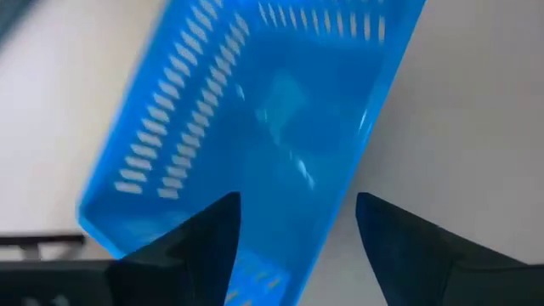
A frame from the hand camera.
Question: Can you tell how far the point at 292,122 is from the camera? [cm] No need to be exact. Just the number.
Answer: 19

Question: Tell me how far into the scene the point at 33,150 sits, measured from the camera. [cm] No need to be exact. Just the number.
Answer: 33

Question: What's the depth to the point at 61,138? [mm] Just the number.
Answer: 307

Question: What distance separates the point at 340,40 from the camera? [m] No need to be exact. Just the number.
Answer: 0.18

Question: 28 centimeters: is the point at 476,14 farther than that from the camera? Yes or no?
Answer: no

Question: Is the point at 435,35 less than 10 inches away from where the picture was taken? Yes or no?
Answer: yes

